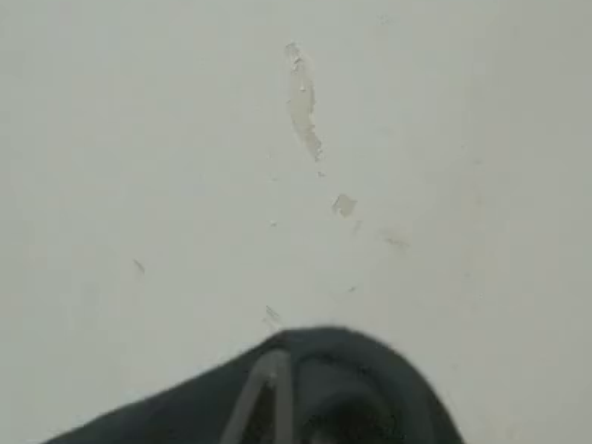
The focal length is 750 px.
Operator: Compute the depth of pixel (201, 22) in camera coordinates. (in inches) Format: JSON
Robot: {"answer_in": 24.7}
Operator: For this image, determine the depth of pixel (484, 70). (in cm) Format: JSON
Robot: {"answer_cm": 52.6}
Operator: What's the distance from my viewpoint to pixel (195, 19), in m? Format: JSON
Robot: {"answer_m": 0.628}
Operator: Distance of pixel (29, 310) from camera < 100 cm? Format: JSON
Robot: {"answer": true}
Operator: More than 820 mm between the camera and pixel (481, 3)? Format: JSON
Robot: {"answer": false}
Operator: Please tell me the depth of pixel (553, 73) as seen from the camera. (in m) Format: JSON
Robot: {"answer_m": 0.507}
